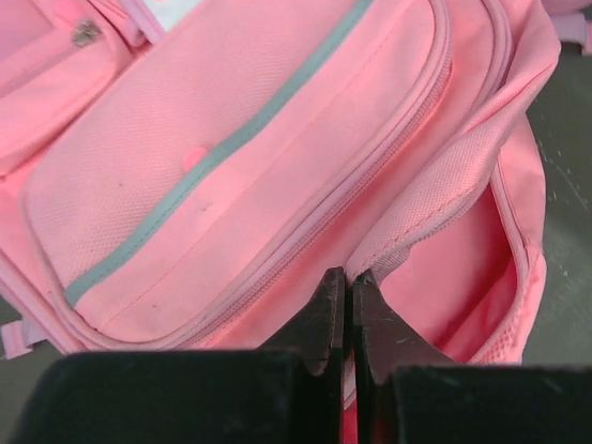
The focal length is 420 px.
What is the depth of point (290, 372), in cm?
3.7
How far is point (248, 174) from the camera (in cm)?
18.5
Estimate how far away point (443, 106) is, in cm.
18.1
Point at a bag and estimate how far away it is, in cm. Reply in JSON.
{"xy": [327, 118], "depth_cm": 18.6}
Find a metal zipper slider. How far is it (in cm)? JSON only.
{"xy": [87, 32], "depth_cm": 26.0}
